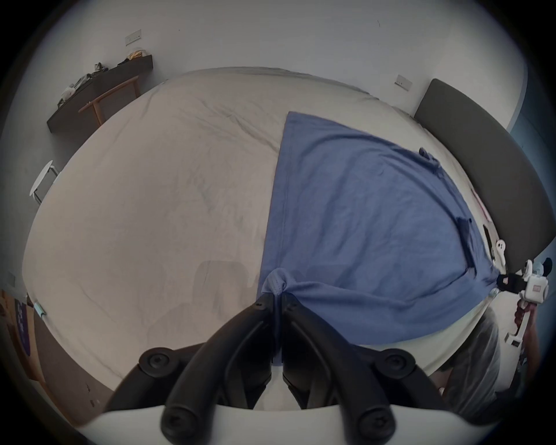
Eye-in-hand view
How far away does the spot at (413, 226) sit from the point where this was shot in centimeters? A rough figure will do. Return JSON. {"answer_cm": 21}
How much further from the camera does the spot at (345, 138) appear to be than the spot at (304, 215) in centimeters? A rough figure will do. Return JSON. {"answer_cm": 13}
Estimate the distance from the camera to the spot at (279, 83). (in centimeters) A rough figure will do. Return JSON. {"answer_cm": 55}
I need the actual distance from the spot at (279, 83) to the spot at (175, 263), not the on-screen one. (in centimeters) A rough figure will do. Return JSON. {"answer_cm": 77}
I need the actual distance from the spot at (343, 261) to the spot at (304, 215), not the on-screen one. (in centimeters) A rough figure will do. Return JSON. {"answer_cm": 7}
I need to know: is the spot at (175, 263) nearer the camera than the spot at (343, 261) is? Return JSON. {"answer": true}
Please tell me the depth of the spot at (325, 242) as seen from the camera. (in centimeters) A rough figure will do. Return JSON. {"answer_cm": 18}
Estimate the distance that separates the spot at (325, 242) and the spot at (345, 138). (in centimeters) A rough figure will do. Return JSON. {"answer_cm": 27}
